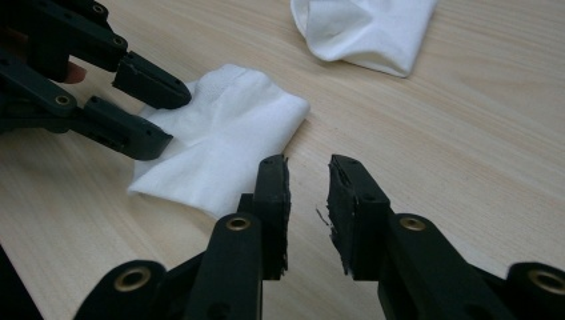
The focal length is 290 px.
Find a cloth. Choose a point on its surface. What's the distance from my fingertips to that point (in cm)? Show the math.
Where the fingertips would meet: pixel (304, 176), depth ≈ 11.2 cm
Cloth: pixel (233, 127), depth ≈ 15.7 cm
Ahead = object depth − fingertip depth = 15.7 − 11.2 = 4.5 cm
Right of the fingertips ≈ -3.5 cm
Down from the fingertips ≈ -2.4 cm
Total distance = √(ahead² + right² + down²) = √(4.5² + (-3.5)² + (-2.4)²) = 6.2 cm
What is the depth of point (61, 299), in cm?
13.1
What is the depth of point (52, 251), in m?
0.143
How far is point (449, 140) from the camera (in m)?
0.157
